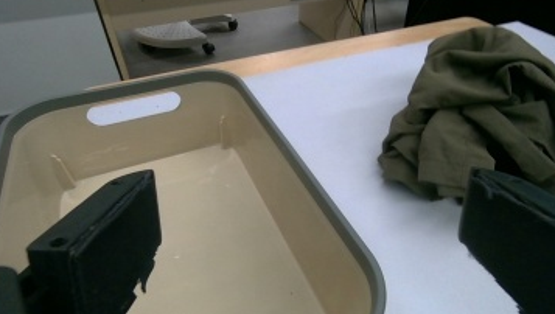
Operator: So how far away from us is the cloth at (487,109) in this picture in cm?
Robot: 28.7 centimeters
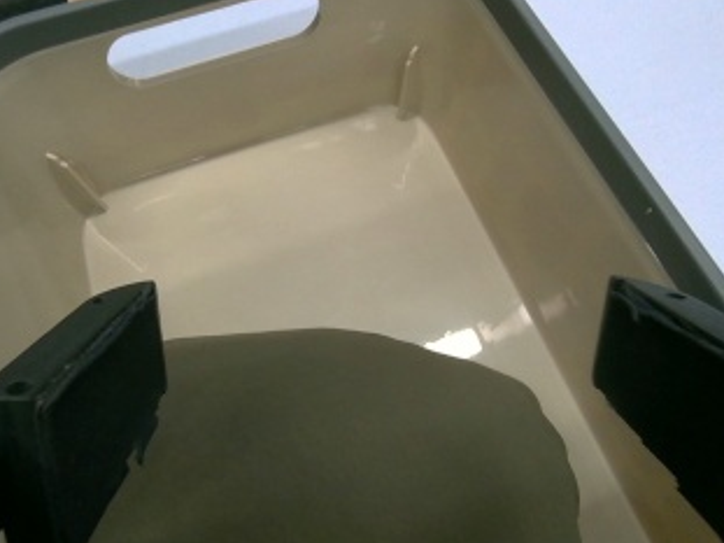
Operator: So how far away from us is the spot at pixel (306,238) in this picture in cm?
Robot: 22.9 centimeters
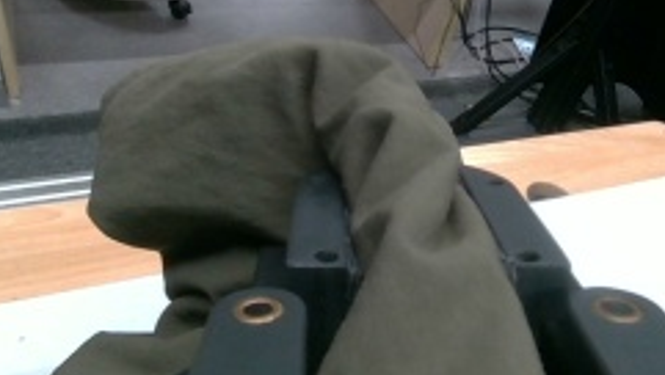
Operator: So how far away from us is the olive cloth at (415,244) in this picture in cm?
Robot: 7.8 centimeters
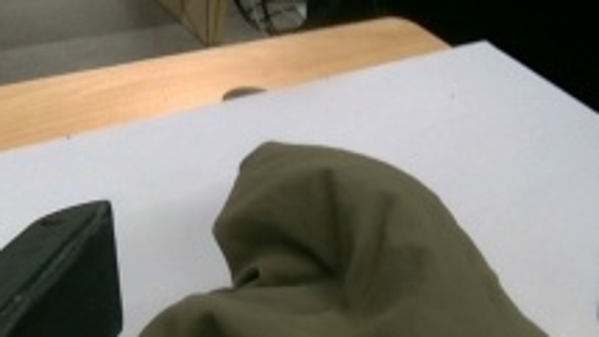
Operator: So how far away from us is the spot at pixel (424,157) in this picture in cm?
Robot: 41.0 centimeters
